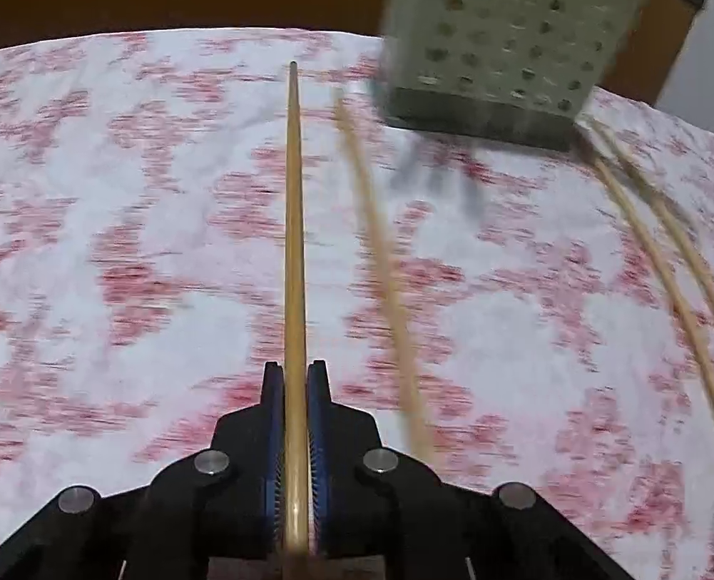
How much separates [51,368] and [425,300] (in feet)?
0.431

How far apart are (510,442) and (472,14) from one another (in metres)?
0.182

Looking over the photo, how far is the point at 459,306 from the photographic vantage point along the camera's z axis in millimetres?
161

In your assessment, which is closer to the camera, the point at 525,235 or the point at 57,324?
the point at 57,324

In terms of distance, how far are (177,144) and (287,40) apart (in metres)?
0.139

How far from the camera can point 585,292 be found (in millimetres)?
180

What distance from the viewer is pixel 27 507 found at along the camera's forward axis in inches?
3.46

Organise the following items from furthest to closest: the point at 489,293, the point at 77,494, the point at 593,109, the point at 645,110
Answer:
the point at 645,110 → the point at 593,109 → the point at 489,293 → the point at 77,494

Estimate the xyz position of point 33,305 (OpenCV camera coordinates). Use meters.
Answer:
(-0.112, 0.007, 0.124)

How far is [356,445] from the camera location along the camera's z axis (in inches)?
3.35

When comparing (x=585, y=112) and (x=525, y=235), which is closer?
(x=525, y=235)

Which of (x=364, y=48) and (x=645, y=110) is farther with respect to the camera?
(x=645, y=110)

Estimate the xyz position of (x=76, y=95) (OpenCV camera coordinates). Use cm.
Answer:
(-15.8, -11.1, 19.7)

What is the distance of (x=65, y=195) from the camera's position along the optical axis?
154 mm

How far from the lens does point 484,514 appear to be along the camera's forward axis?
2.77 inches

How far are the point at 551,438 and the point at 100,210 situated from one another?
19.1 cm

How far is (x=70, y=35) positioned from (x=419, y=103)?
1413 mm

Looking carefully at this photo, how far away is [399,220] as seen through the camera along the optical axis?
0.181 meters

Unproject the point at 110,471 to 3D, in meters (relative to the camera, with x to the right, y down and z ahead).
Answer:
(-0.067, 0.053, 0.103)

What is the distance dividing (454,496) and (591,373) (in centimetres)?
11.4

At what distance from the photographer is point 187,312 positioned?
0.138 meters

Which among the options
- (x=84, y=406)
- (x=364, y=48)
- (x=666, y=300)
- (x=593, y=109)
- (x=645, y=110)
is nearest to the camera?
(x=84, y=406)

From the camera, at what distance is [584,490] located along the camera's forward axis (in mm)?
127
